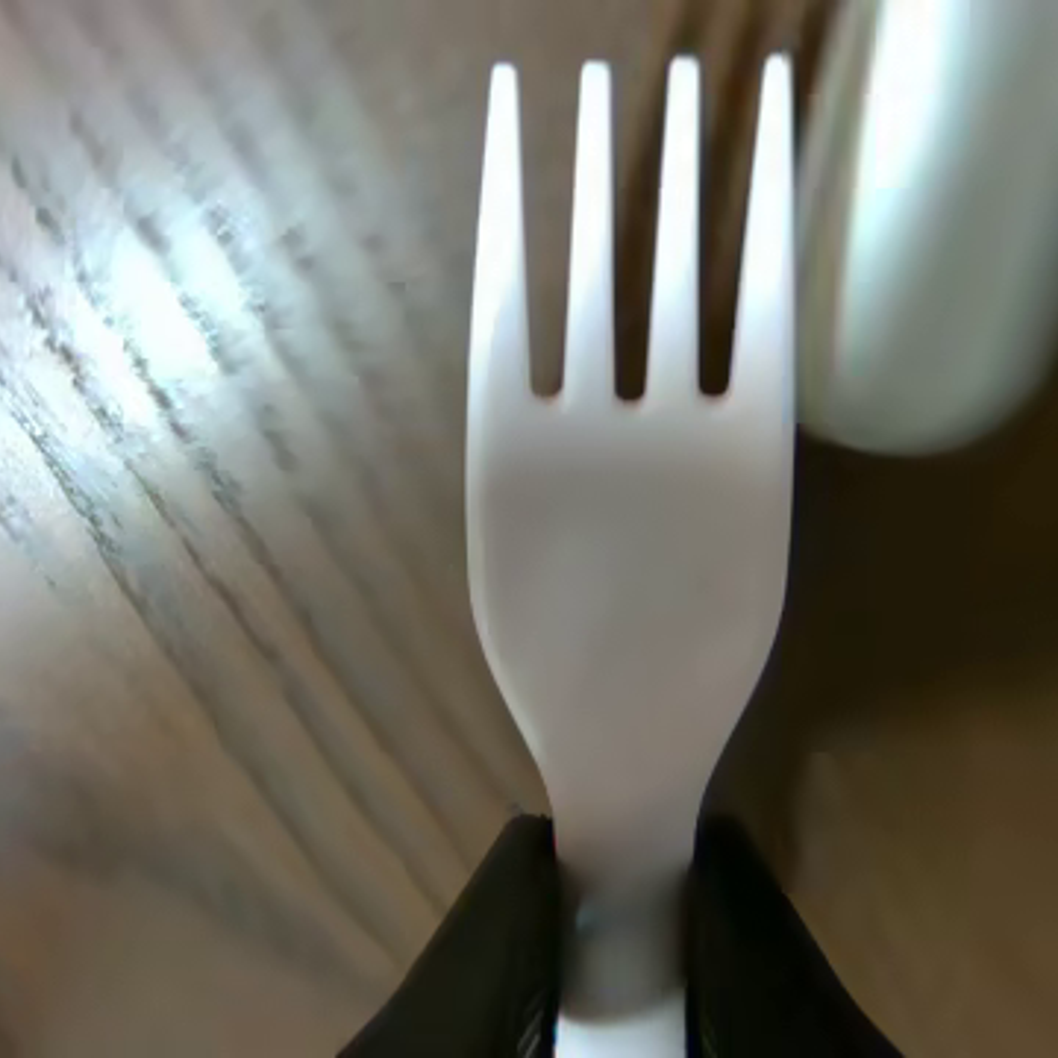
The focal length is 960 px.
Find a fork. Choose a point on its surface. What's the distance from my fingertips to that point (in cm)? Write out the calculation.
Where the fingertips would meet: pixel (590, 868), depth ≈ 9.5 cm
Fork: pixel (630, 489), depth ≈ 9.1 cm
Forward = object depth − fingertip depth = 9.1 − 9.5 = -0.4 cm
Right of the fingertips ≈ 0.4 cm
Down from the fingertips ≈ -3.8 cm
Total distance = √(forward² + right² + down²) = √((-0.4)² + 0.4² + (-3.8)²) = 3.8 cm
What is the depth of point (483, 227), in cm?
8.5
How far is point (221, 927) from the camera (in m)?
0.122
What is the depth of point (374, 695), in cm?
10.7
